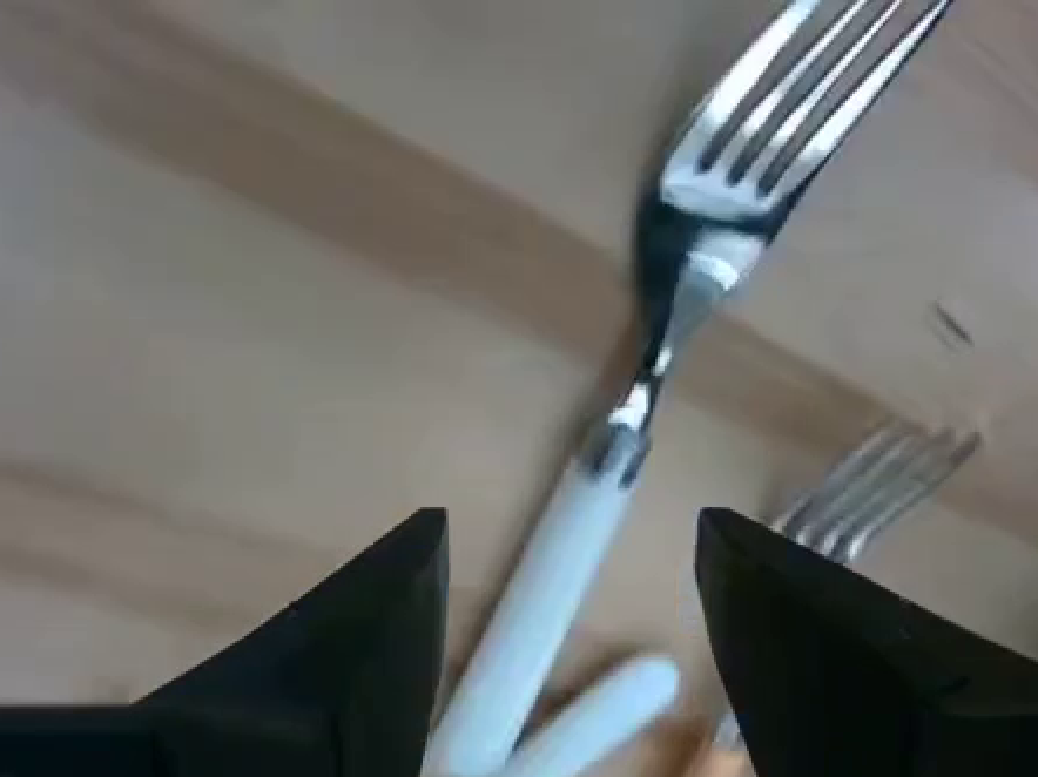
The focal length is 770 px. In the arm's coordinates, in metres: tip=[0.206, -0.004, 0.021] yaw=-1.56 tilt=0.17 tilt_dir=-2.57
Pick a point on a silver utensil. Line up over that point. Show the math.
Silver utensil: pixel (766, 130)
Spot straight below the gripper: (557, 417)
Offset right in the image ≈ 0.034 m
Offset up in the image ≈ 0.051 m
Image right, in the arm's axes = (cos(yaw), sin(yaw)) = (cos(-1.56), sin(-1.56)) = (0.011, -1.000)
Image up, in the arm's axes = (-sin(yaw), cos(yaw)) = (1.000, 0.011)
Move = offset right * image right + offset up * image up = 0.034 * (0.011, -1.000) + 0.051 * (1.000, 0.011) = (0.051, -0.033) m
Target = tip + move = (0.206, -0.004) + (0.051, -0.033) = (0.257, -0.037) m
Distance to move = sqrt(0.051^2 + (-0.033)^2) = 0.061 m
Already lined up (within 0.02 m)? 0.061 >= 0.02, so no
